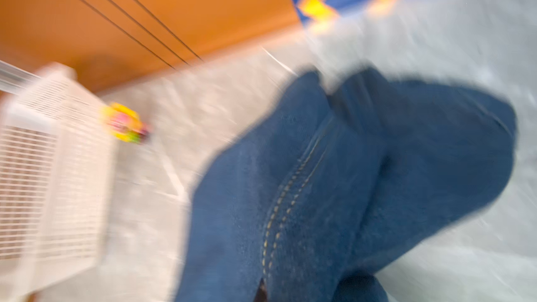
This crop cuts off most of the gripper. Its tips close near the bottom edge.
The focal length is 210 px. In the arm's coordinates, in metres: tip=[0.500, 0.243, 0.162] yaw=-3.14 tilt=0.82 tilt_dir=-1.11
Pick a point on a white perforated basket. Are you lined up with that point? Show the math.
White perforated basket: at (33, 257)
Going straight down, the gripper lands at: (336, 249)
Offset right in the picture ≈ -0.376 m
Offset up in the picture ≈ -0.015 m
Picture right, in the arm's axes = (cos(yaw), sin(yaw)) = (cos(-3.14), sin(-3.14)) = (-1.000, -0.002)
Picture up, in the arm's axes = (-sin(yaw), cos(yaw)) = (0.002, -1.000)
Move = offset right · picture right + offset up · picture up = -0.376 · (-1.000, -0.002) + (-0.015) · (0.002, -1.000) = (0.376, 0.016) m
Target = tip + move = (0.500, 0.243) + (0.376, 0.016) = (0.876, 0.259) m
Distance to move = √(0.376² + 0.016²) = 0.376 m
Lined up (within 0.02 m)? 0.376 ≥ 0.02, so no
